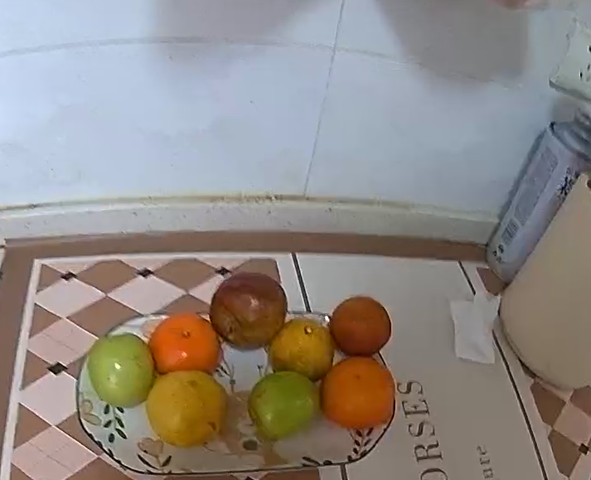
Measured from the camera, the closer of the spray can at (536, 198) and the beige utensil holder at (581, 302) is the beige utensil holder.
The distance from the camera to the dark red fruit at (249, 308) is 42 centimeters.
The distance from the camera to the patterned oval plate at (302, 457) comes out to 39 centimeters.
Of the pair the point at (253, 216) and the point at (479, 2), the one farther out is the point at (253, 216).
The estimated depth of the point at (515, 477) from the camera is 44 centimeters.
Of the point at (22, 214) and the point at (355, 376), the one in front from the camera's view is the point at (355, 376).
